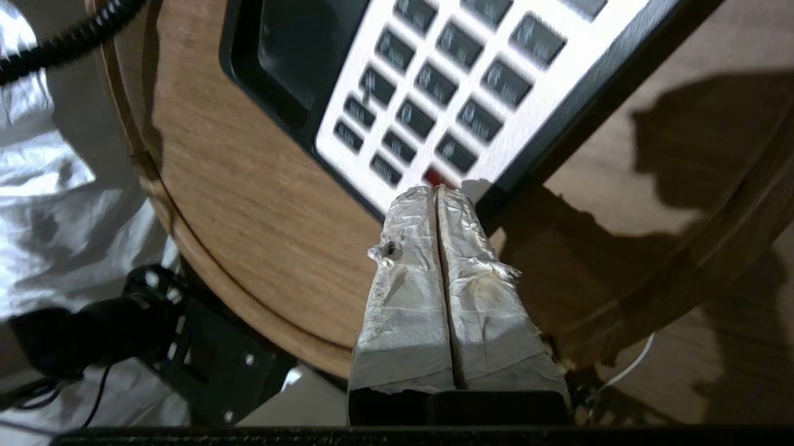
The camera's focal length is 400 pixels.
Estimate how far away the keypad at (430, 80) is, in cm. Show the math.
True size ≈ 1.4 cm
Opposite edges: (419, 71), (451, 97)
Size in the image = √((451 − 419)² + (97 − 71)²) = 41 px
Distance = focal length × true size / size in the image = 400 × 1.4 / 41 = 13.7 cm
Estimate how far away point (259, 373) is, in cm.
49.9
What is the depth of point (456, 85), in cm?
13.1
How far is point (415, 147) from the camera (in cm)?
14.7
